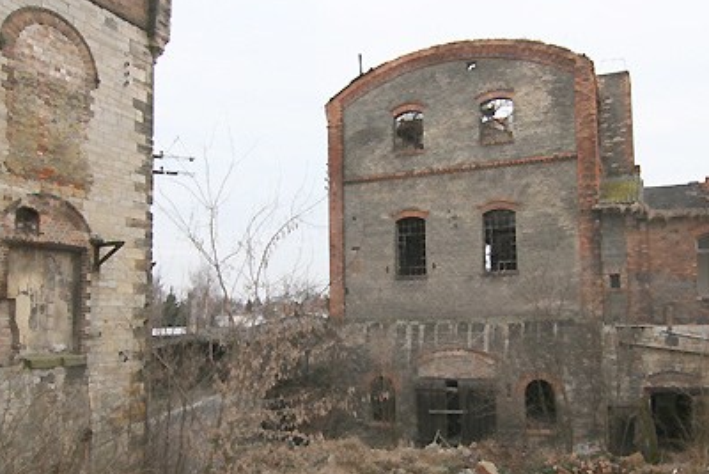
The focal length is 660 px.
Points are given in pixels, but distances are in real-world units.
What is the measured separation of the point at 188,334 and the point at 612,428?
34.8 ft

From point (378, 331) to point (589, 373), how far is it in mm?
5451

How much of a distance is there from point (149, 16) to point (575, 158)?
10207mm

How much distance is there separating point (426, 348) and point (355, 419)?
106 inches

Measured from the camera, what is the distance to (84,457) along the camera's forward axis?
28.0ft

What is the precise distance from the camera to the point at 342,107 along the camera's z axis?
759 inches

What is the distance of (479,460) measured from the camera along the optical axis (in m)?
13.8

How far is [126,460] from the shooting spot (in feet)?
32.2

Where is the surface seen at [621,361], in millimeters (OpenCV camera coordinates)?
(6167, 2866, 14617)

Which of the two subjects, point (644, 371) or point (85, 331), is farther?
point (644, 371)

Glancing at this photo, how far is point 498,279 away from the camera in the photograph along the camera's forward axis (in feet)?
54.1

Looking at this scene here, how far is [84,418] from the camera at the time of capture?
9.49 meters

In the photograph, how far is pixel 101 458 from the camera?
8.84m

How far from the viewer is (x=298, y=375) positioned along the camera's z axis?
17.6m

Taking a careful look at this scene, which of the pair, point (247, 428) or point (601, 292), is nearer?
point (247, 428)

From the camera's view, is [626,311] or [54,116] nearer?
[54,116]

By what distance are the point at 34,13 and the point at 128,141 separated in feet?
7.10

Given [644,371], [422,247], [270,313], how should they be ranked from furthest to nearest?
[422,247], [644,371], [270,313]

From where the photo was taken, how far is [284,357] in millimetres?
11248

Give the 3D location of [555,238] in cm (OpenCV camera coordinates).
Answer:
(503, 5, 1607)

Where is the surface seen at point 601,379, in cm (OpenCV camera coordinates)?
(573, 328, 1465)

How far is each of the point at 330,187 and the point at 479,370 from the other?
6719 millimetres

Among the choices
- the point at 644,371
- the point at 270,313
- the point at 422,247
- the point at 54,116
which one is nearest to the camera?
the point at 54,116
